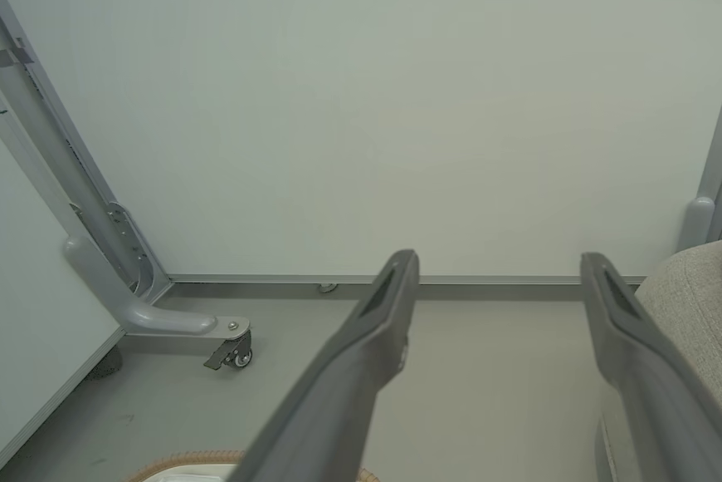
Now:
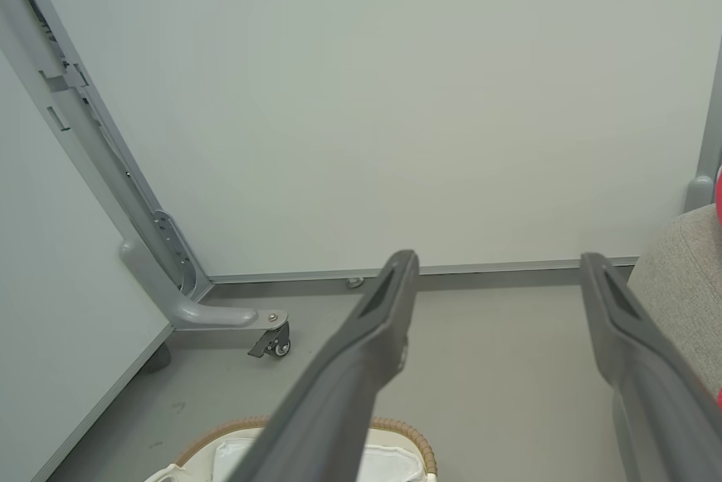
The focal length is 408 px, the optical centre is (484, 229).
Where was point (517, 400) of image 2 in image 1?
[493, 429]
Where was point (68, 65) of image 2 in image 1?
[13, 39]
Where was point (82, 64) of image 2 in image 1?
[26, 38]
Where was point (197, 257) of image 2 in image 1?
[155, 252]
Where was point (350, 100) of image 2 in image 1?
[325, 95]
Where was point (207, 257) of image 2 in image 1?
[166, 252]
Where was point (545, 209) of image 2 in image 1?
[534, 223]
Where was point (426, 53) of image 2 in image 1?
[411, 47]
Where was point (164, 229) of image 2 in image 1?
[119, 223]
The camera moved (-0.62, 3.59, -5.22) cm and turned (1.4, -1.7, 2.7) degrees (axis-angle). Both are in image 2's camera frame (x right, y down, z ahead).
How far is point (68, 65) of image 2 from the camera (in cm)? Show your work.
Match in image 1: (13, 39)
Lens distortion: too large to triangulate
Depth ≈ 57.8 cm
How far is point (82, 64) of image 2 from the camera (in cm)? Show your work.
Match in image 1: (26, 38)
Lens distortion: too large to triangulate
Depth ≈ 60.3 cm
